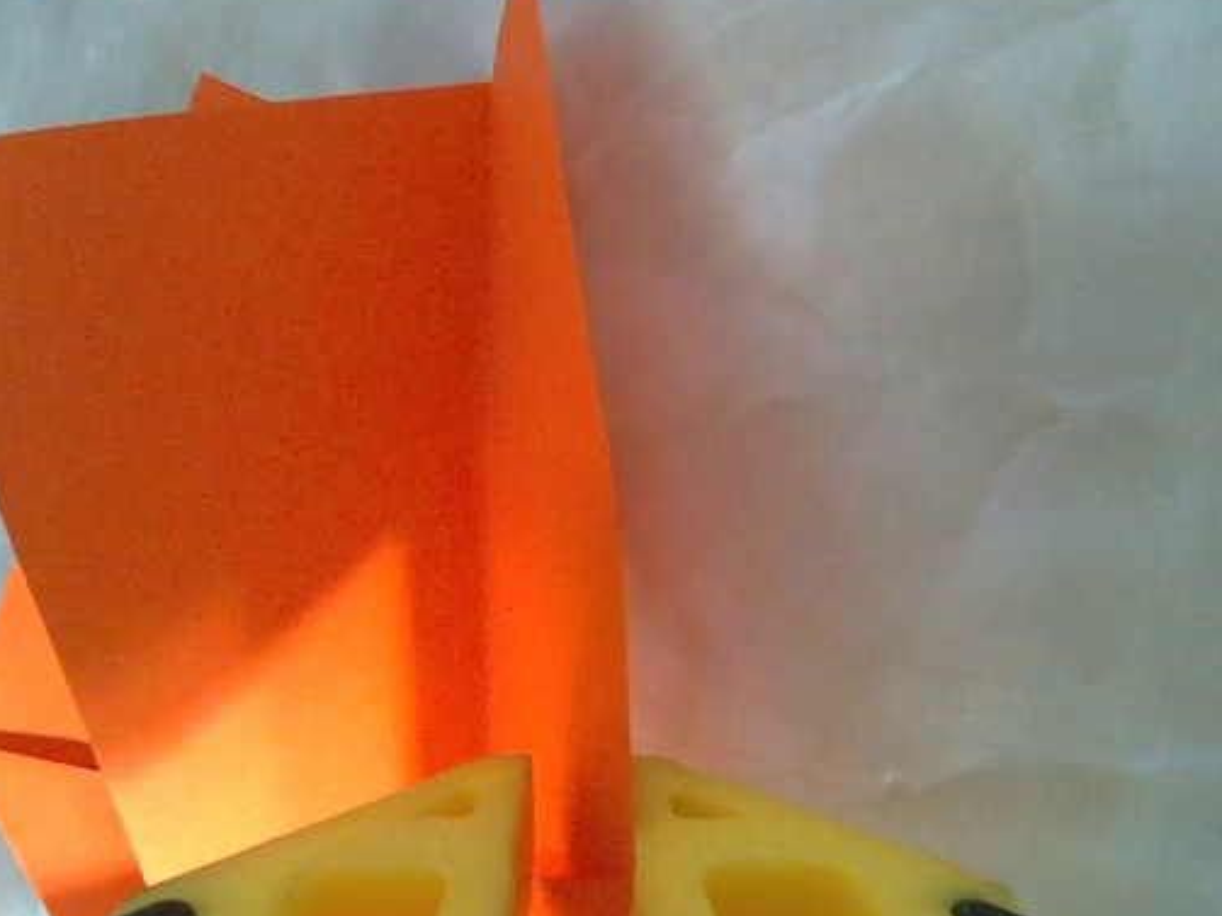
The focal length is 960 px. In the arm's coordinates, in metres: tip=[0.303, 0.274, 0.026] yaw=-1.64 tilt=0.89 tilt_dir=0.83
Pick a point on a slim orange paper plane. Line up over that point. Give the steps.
Slim orange paper plane: pixel (266, 348)
Going straight down, the gripper lands at: (577, 804)
Offset right in the picture ≈ -0.025 m
Offset up in the picture ≈ 0.046 m
Picture right, in the arm's axes = (cos(yaw), sin(yaw)) = (cos(-1.64), sin(-1.64)) = (-0.069, -0.998)
Picture up, in the arm's axes = (-sin(yaw), cos(yaw)) = (0.998, -0.069)
Move = offset right * picture right + offset up * picture up = -0.025 * (-0.069, -0.998) + 0.046 * (0.998, -0.069) = (0.048, 0.022) m
New position = tip + move = (0.303, 0.274) + (0.048, 0.022) = (0.351, 0.296) m
Distance to move = sqrt(0.048^2 + 0.022^2) = 0.053 m
Lined up before the move (within 0.02 m)? 0.053 >= 0.02, so no
